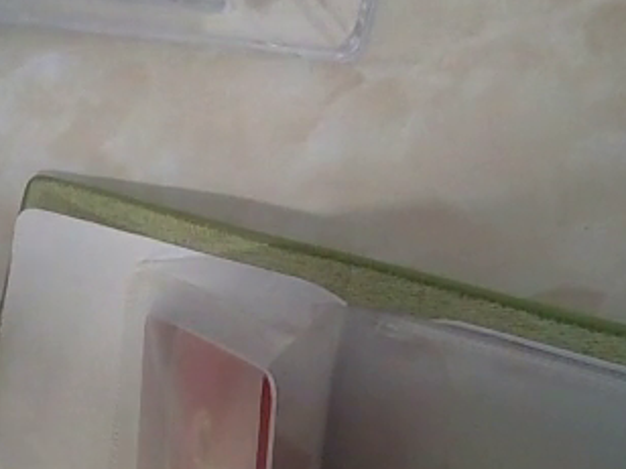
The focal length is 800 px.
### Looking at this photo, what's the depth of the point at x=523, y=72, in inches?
About 4.7 in.

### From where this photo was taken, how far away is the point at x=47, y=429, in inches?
About 6.0 in.

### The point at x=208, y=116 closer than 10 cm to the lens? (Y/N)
N.

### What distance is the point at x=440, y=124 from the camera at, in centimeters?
About 12.3 cm.

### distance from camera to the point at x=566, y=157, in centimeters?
About 11.5 cm.

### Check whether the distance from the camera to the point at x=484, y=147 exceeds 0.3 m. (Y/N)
N.

